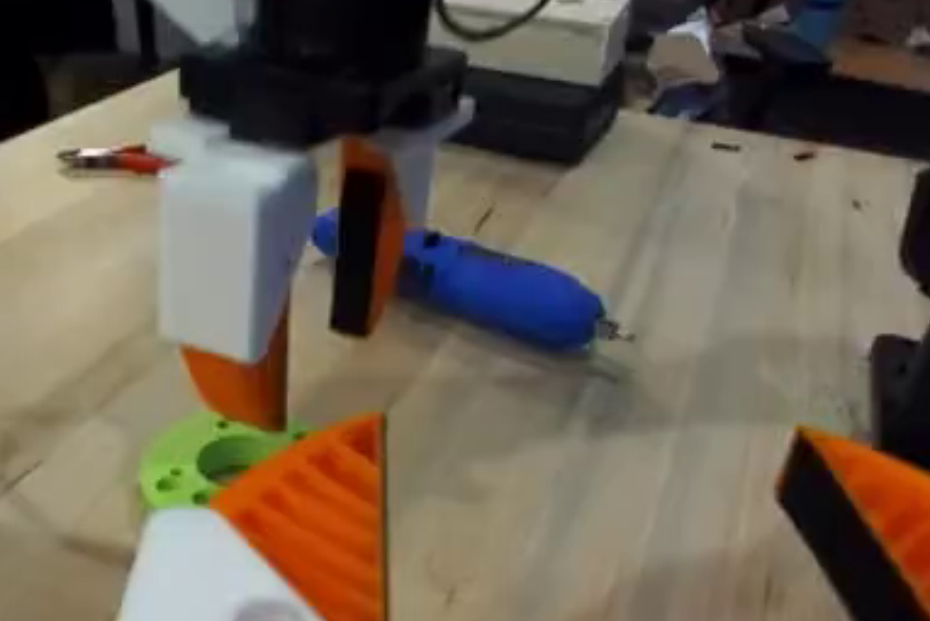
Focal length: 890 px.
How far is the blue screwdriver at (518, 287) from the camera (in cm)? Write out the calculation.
Actual size ≈ 4.3 cm
Edge pixels: (504, 332), (527, 262)
Size in pixels = √((527 - 504)² + (332 - 262)²) = 74 px
Depth = focal length · actual size / size in pixels = 890 · 4.3 / 74 = 51.7 cm
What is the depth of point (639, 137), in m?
0.86
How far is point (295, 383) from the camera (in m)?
0.50
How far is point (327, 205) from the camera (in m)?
0.71
